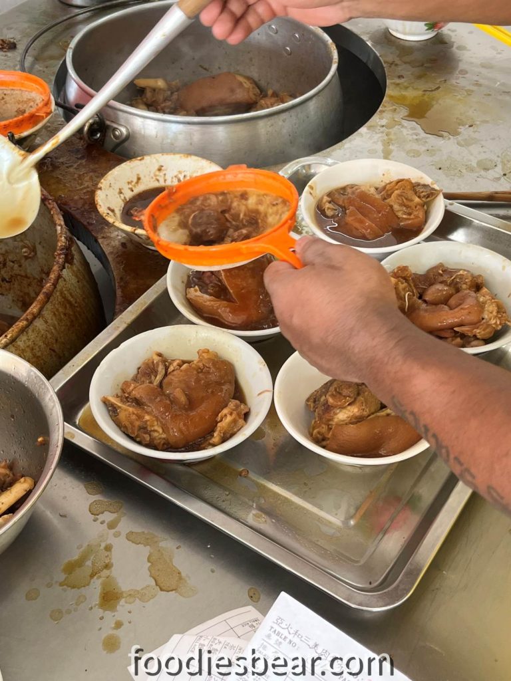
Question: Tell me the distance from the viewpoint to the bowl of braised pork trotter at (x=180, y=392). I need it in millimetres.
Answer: Around 704 millimetres

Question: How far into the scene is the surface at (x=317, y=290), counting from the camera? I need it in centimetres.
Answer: Around 62.0 centimetres

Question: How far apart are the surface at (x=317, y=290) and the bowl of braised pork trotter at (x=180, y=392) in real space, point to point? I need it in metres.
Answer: Around 0.148 metres

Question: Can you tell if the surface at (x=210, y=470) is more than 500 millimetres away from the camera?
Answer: Yes

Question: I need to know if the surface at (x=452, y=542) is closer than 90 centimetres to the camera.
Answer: Yes

